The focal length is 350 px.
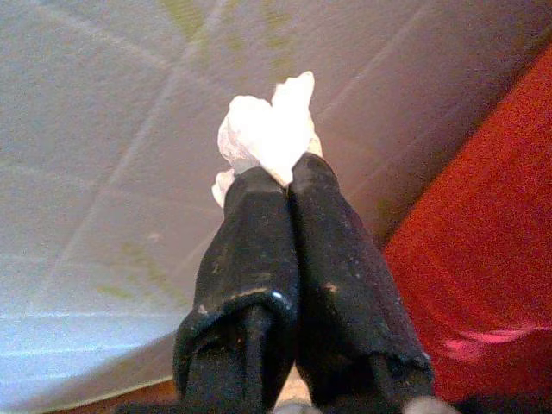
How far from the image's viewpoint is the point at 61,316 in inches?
13.74

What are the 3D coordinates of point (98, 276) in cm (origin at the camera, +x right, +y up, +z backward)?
(-15.6, -6.5, -30.5)

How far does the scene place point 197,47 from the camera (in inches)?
6.44

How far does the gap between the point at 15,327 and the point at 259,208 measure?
0.393m

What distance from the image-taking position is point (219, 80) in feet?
0.596

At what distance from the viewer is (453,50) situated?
0.691 ft

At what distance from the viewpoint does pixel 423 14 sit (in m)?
0.185

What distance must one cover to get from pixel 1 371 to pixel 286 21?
0.518 metres

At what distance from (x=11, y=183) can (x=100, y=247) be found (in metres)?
0.088

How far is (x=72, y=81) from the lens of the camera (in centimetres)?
16.0

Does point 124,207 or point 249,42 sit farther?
point 124,207

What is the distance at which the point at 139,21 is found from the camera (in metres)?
0.147

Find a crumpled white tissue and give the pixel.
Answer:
(268, 134)

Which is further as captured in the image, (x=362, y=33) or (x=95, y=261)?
(x=95, y=261)

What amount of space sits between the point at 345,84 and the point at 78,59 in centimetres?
14.2

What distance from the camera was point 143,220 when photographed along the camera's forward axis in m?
0.256

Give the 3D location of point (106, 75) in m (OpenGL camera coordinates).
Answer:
(-0.079, 0.060, -0.162)

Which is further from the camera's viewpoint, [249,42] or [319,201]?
[249,42]
